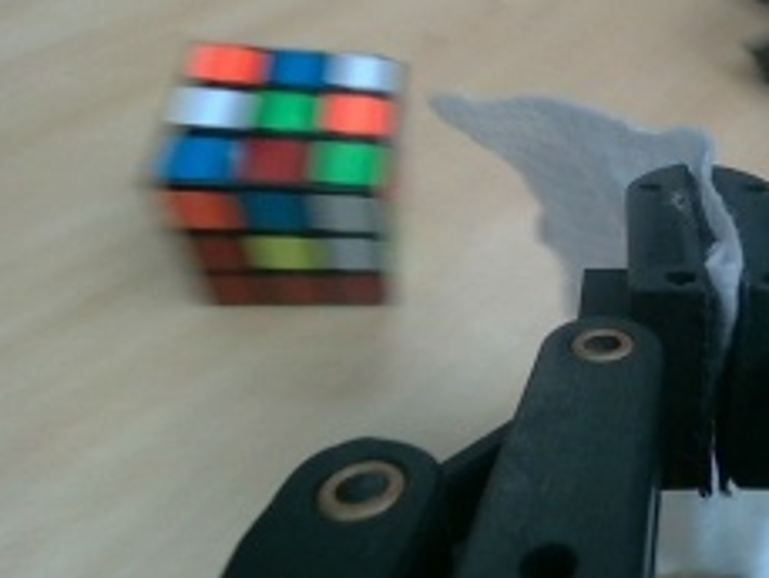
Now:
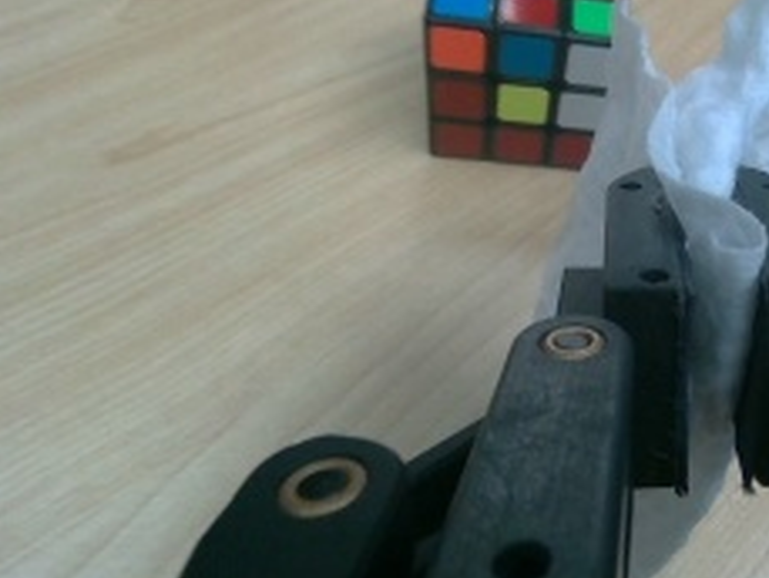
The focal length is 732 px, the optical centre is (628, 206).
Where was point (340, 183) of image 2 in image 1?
[102, 347]
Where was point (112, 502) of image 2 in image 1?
out of view
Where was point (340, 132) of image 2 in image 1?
[107, 287]
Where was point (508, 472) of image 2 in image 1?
on the gripper
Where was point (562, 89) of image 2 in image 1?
[330, 236]
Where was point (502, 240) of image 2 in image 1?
[281, 394]
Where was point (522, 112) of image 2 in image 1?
[292, 260]
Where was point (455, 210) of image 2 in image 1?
[231, 364]
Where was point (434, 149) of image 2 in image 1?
[210, 298]
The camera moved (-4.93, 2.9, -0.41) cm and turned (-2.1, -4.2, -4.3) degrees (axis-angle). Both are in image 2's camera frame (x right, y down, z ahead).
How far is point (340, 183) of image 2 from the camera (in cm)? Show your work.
Same point in image 1: (102, 347)
Lens distortion: small
Corrected for the turn = (102, 347) rotated by (2.1, 4.2, 4.3) degrees = (174, 278)
Shift in x = 174 − 340 = -166 px
Pixels from centre = 174 − 628 = -454 px
Depth = (focal length × move right − pixels from centre × move ahead) / shift = (732 × (-4.93) − (-454) × (-0.41)) / (-166) = (-3608.76 − 186.14) / (-166) = -3794.9 / (-166) = 22.9 cm
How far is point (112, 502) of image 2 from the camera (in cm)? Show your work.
Same point in image 1: out of view, so can't triangulate
Depth ≈ 16.3 cm
